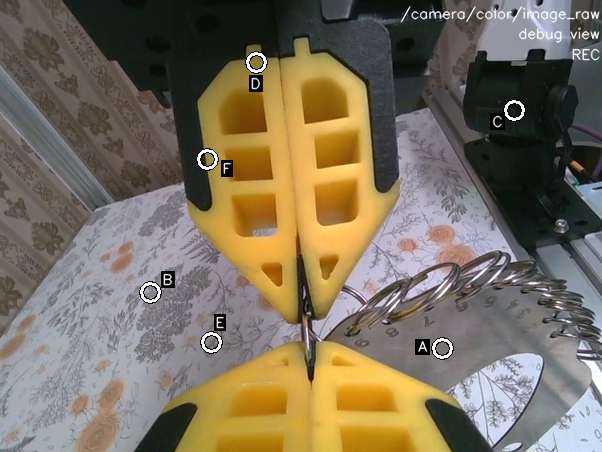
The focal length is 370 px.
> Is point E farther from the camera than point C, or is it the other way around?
point E
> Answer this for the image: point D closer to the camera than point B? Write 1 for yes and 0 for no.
1
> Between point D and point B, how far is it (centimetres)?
about 48.2 cm
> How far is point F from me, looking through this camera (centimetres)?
about 8.5 cm
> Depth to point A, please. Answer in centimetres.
about 10.9 cm
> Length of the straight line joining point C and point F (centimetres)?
about 33.1 cm
